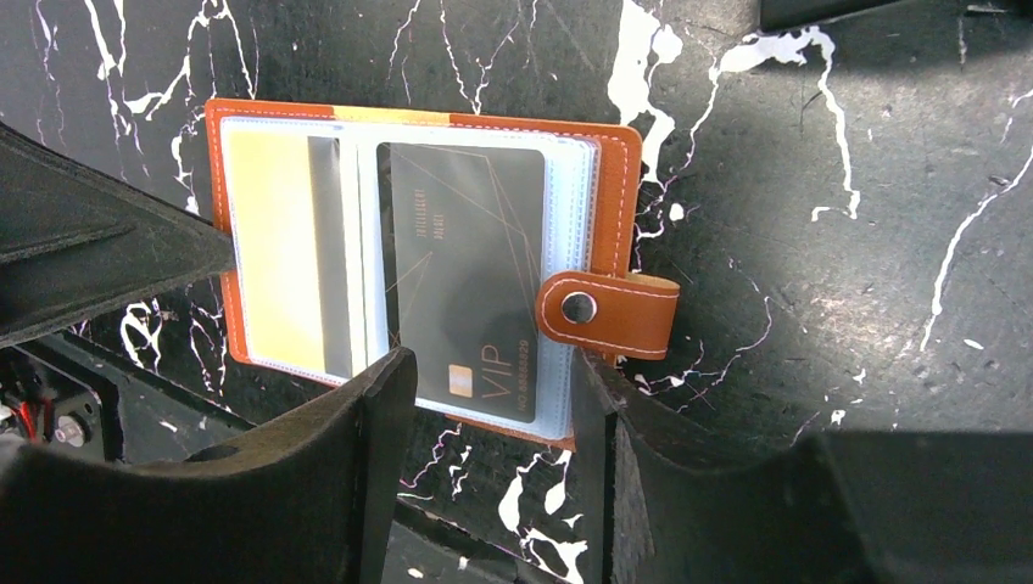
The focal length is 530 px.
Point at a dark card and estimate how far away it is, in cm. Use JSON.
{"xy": [461, 194], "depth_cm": 15.5}
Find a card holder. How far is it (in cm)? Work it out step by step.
Pixel: (339, 228)
Opposite edges: (426, 407), (448, 115)
Apparent span = sqrt((448 - 426)^2 + (407 - 115)^2) = 293 px
Physical span ≈ 9.6 cm
Distance from the camera = focal length * physical span / apparent span = 530 * 9.6 / 293 = 17.4 cm
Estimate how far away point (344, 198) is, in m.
0.171
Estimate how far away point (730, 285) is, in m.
0.148
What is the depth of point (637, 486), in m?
0.069
